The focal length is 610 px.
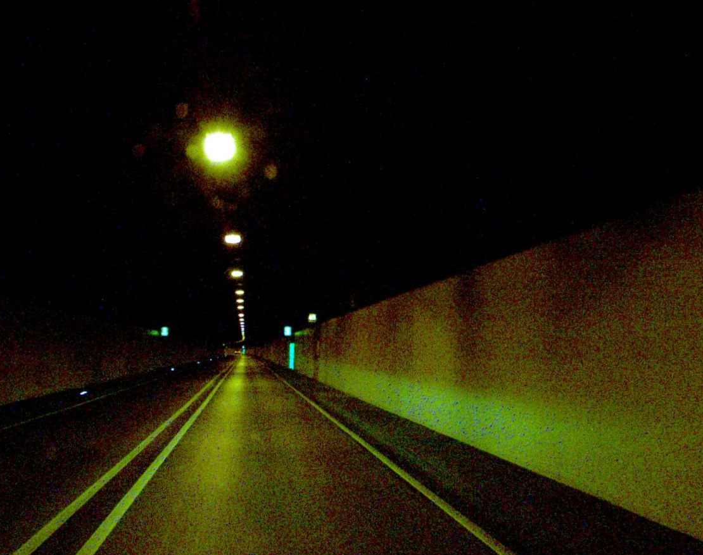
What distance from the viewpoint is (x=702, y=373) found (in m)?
5.04

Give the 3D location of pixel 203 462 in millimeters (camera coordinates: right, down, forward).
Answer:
(-2018, 2464, 7942)

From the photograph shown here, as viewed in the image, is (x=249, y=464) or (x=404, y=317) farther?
(x=404, y=317)

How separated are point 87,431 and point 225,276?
58.2 ft

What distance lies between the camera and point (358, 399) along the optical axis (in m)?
17.2

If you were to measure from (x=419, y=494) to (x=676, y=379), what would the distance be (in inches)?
101

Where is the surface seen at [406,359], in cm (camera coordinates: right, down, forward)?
(105, 168, 1302)

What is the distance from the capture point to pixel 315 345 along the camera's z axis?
1181 inches

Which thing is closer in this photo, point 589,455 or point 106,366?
point 589,455

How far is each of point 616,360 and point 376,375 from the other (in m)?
10.2

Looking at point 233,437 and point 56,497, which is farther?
point 233,437

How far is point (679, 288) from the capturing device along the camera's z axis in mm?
5344

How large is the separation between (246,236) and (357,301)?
403 centimetres

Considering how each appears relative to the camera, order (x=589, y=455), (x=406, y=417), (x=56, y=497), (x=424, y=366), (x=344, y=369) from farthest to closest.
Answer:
1. (x=344, y=369)
2. (x=406, y=417)
3. (x=424, y=366)
4. (x=589, y=455)
5. (x=56, y=497)

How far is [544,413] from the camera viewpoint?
7.25 meters

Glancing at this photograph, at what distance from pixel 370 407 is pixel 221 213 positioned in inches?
233

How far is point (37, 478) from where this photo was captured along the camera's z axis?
6691 millimetres

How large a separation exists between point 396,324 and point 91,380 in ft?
47.9

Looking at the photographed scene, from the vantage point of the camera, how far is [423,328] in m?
12.0

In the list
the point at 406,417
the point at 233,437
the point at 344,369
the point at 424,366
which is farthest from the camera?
the point at 344,369

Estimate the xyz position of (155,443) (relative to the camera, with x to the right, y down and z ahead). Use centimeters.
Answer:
(-321, 266, 945)

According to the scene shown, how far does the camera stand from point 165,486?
21.3 feet

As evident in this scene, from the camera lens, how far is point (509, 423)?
8112mm
